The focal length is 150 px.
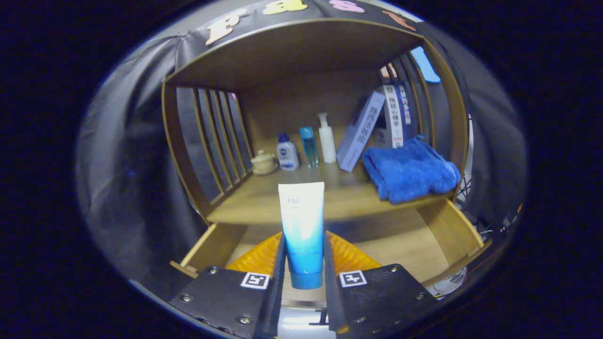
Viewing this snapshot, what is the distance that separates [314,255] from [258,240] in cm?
27.1

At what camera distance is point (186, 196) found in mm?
546

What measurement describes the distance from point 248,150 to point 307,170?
0.801 feet

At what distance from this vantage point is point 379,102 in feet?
0.98

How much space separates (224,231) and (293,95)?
50.7cm

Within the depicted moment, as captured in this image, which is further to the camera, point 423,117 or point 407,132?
point 407,132

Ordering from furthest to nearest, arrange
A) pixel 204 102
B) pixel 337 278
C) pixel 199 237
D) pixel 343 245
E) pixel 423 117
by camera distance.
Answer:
1. pixel 199 237
2. pixel 204 102
3. pixel 423 117
4. pixel 343 245
5. pixel 337 278

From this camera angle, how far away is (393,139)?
0.34m

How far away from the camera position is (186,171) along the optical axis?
0.25 m

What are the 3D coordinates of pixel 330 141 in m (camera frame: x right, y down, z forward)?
(0.078, -0.121, 0.467)

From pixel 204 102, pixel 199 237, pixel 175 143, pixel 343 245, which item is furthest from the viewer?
pixel 199 237

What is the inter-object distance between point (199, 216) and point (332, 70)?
930mm

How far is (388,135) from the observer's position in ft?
1.16

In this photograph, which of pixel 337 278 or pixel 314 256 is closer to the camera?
pixel 337 278

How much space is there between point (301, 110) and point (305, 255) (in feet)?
1.61

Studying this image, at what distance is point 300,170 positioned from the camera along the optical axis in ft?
1.53

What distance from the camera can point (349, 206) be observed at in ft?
0.83

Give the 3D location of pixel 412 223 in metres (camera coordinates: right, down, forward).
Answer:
(0.261, 0.134, 0.294)

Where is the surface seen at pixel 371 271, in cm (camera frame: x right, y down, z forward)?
(3.6, 6.0, 6.3)

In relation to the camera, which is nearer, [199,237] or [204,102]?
[204,102]

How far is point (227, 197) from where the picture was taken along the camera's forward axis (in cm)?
36.2

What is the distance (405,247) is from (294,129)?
512 millimetres

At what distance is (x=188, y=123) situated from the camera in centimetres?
46.9
